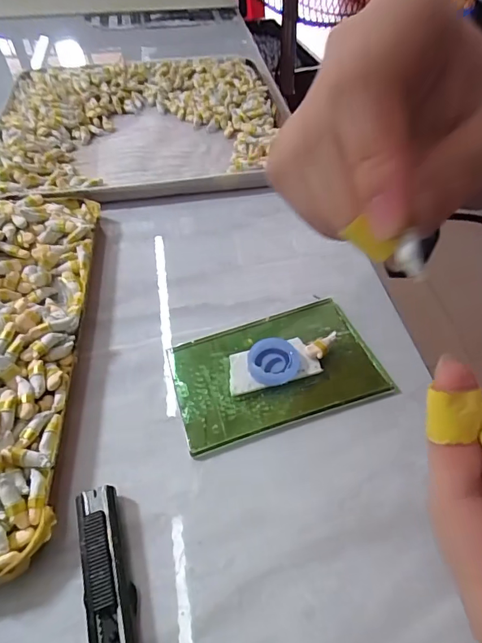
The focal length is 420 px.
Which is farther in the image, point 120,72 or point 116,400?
point 120,72

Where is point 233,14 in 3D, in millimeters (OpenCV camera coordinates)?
(-6, -415, 633)

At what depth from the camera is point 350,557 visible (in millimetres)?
158

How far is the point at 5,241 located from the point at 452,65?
254 mm

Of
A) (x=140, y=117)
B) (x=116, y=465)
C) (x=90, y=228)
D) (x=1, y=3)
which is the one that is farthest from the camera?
(x=1, y=3)

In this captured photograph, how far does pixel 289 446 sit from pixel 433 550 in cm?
7.4

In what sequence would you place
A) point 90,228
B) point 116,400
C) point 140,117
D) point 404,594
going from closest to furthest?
point 404,594, point 116,400, point 90,228, point 140,117

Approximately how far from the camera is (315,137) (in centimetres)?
13.1

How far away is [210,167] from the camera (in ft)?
1.188

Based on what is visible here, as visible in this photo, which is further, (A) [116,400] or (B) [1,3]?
(B) [1,3]

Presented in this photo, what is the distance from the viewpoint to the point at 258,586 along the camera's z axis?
15.5 cm

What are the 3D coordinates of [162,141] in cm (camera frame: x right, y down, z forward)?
(-6.5, -15.1, 39.0)

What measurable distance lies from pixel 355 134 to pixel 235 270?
0.166 meters

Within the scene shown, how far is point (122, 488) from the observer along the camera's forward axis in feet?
0.603

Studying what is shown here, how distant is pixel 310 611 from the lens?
148 mm

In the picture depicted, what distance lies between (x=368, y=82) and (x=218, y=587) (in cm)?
17.4

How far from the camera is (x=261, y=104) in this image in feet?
1.363

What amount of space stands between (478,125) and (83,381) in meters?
0.203

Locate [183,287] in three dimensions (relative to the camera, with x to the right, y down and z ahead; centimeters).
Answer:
(-3.4, -1.9, 27.2)

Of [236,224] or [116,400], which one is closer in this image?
[116,400]

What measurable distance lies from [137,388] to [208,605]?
10.9 cm

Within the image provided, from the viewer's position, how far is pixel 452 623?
14.1 cm

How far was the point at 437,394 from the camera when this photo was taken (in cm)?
11.9
